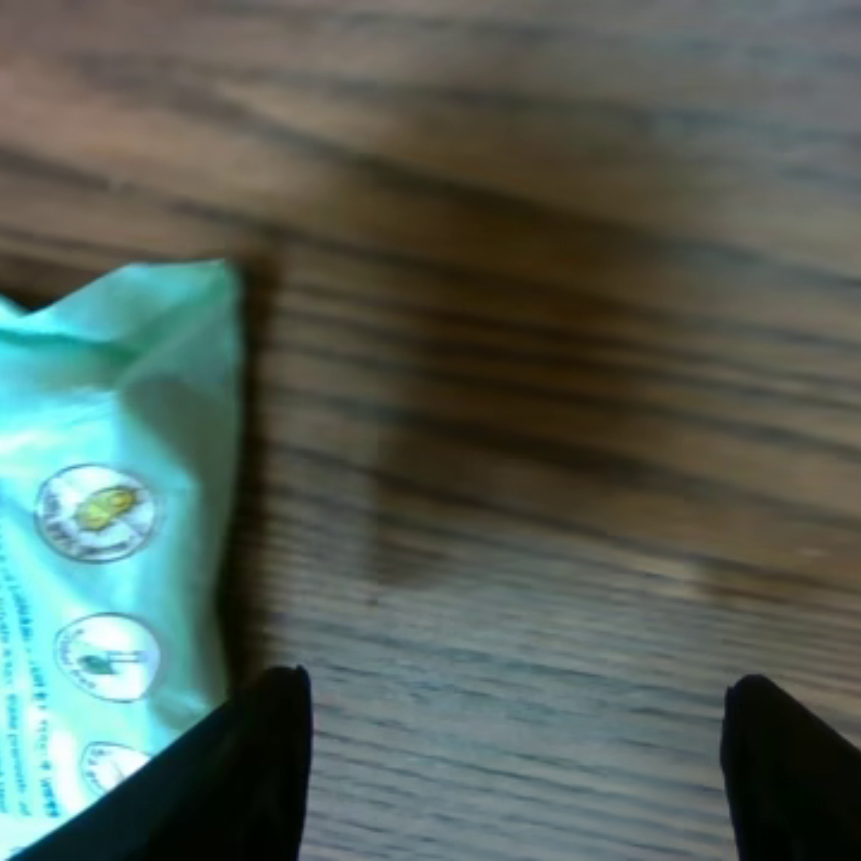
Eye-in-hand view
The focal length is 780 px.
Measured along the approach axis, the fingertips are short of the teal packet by 1.0 cm.
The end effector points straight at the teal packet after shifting 6.2 cm left and 3.2 cm up.
